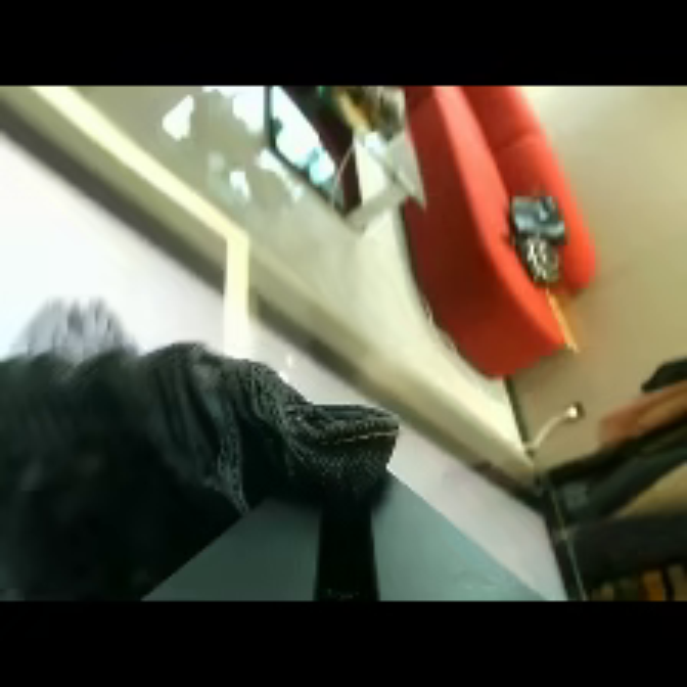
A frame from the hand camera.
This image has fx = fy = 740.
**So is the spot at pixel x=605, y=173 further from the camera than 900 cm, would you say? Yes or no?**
No.

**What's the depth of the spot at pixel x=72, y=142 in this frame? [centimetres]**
75.1 cm.

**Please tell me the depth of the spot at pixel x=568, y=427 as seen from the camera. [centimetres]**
414.1 cm.

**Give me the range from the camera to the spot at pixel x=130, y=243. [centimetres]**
76.8 cm.

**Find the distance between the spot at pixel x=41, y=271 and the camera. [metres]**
0.645 m.

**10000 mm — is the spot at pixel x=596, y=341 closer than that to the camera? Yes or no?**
Yes.

